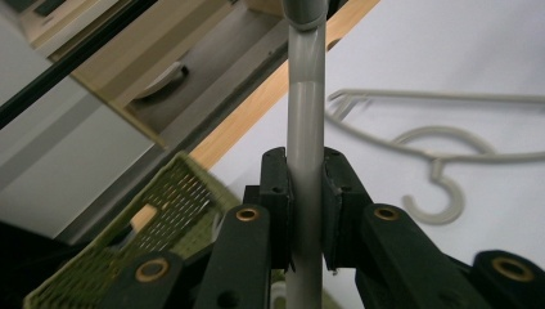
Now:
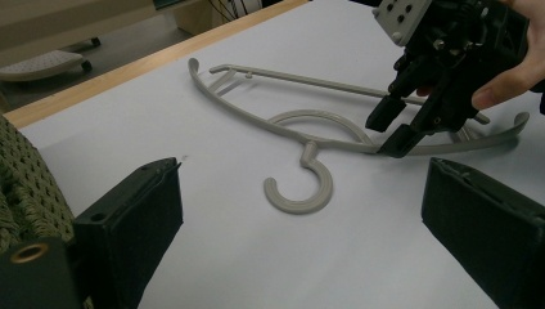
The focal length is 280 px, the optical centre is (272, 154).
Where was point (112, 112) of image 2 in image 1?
[263, 148]
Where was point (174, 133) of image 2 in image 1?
hidden
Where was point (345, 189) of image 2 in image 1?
[475, 200]
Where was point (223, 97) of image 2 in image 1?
[344, 120]
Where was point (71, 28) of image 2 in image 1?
[173, 47]
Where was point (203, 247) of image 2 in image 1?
hidden
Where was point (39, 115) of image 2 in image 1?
[210, 154]
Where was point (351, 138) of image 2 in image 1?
[474, 149]
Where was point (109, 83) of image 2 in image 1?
[246, 117]
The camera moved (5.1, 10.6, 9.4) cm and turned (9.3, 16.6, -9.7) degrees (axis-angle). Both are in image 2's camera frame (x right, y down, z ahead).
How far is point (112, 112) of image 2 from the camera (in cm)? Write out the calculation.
In image 1: (263, 148)
Lens distortion: small
Corrected for the turn = (263, 148) rotated by (-9.3, -16.6, 9.7) degrees = (176, 186)
Parallax in y = 186 − 112 = 74 px
Pixels from centre = 186 − 154 = 32 px
Depth = (focal length × move down − pixels from centre × move ahead) / parallax = (280 × 10.6 − 32 × 9.4) / 74 = (2968 − 300.8) / 74 = 2667.2 / 74 = 36.0 cm
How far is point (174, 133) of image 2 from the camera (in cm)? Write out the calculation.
In image 1: hidden, so can't triangulate
Depth by eye ≈ 32.8 cm
